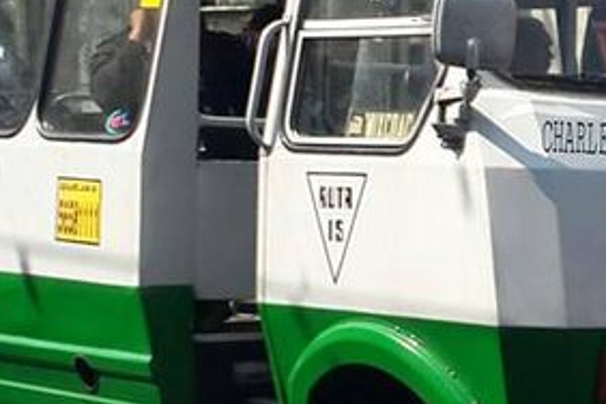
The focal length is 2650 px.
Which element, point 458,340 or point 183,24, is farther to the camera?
point 183,24

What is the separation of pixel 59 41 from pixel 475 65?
8.73ft

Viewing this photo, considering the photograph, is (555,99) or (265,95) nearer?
(555,99)

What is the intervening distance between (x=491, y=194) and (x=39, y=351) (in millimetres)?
2708

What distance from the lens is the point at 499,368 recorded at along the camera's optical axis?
7548 millimetres

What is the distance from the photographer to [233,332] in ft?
30.2

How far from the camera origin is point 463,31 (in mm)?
7541

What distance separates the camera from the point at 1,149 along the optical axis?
9.97 meters

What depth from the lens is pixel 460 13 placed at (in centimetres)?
753

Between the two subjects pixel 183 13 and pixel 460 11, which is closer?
pixel 460 11

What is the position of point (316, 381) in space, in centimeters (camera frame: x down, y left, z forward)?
(56, -4, 833)

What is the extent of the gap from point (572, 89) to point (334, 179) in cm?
90

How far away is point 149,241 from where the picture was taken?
9.09 metres

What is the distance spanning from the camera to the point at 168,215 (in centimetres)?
913

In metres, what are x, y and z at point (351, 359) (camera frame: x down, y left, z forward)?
(0.49, -0.15, 8.16)

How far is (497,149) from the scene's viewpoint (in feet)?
24.9

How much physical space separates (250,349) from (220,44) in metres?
1.31

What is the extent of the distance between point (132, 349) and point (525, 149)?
2133 mm

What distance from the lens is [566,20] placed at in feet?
26.6

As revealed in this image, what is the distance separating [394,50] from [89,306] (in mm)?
1806

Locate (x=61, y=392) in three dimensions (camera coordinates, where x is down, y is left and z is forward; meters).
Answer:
(0.69, 0.88, 9.70)
